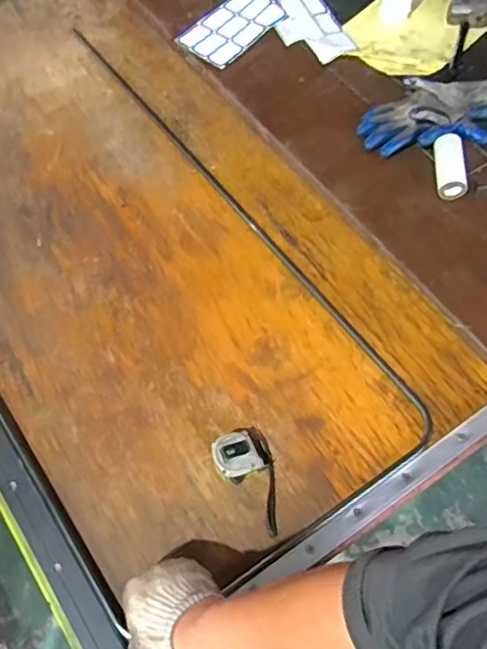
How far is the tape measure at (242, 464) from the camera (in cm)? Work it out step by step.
Endpoints: (211, 445), (278, 530)
True span ≈ 13.5 cm
Span in the image = sqrt((278 - 211)^2 + (530 - 445)^2) = 108 px
Focal length ≈ 580 px
Depth = focal length * true span / span in the image = 580 * 13.5 / 108 = 72.5 cm
